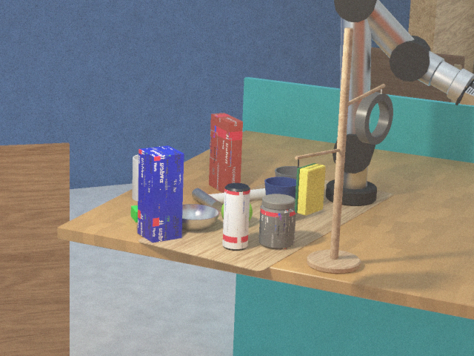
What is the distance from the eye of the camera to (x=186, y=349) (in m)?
3.796

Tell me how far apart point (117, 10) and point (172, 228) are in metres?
2.957

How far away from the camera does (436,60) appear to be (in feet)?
8.944

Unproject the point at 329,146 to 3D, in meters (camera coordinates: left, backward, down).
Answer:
(-0.260, -3.325, -0.089)

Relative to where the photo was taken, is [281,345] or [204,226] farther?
[281,345]

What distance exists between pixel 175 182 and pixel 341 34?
56.3 cm

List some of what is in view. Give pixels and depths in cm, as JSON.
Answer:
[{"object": "can", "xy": [236, 216], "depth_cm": 243.0}, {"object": "box", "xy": [160, 193], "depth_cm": 246.0}]

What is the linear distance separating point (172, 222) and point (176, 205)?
0.124ft

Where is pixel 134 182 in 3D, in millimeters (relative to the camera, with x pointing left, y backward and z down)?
(240, -2760, 11)

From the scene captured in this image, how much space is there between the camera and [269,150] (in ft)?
10.697

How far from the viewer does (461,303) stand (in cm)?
222.7

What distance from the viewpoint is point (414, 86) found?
173.14 inches

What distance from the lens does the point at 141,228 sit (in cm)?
251.9

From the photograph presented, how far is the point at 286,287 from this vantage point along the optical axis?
3.539m

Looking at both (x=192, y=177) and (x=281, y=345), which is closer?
(x=192, y=177)

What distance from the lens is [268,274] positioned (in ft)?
7.807

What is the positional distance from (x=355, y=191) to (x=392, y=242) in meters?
0.262

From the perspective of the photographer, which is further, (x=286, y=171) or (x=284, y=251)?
(x=286, y=171)
